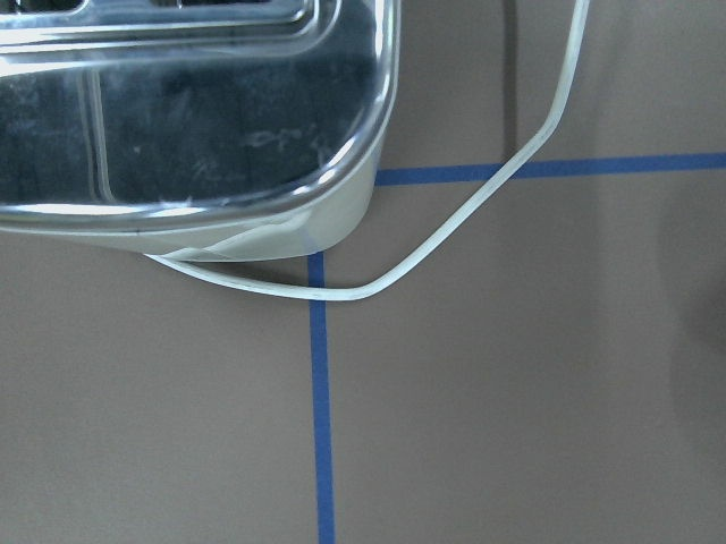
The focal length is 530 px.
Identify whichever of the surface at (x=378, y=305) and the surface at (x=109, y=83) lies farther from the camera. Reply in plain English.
The surface at (x=378, y=305) lies farther out.
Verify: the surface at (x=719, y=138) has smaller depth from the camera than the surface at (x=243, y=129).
no
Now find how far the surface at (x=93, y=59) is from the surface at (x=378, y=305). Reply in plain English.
approx 0.215 metres
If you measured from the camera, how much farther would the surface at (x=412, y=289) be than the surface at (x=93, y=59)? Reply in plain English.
The surface at (x=412, y=289) is farther by 0.184 metres.
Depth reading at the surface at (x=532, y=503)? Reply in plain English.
It's 0.324 metres away.
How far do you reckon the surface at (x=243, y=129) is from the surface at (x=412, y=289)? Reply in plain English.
Close to 0.200 metres.
